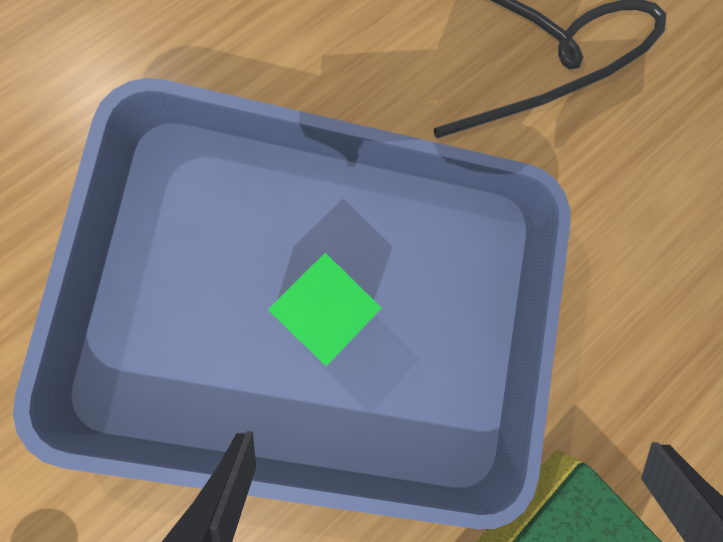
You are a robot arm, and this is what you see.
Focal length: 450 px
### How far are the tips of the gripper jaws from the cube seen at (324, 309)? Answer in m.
0.119 m

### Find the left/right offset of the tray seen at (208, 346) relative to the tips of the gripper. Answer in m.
Left by 0.117 m

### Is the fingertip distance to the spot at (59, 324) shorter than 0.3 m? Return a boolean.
True

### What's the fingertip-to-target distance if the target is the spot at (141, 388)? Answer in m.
0.199 m

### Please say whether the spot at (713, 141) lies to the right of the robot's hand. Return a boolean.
True

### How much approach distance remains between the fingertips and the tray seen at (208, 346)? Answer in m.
0.127 m

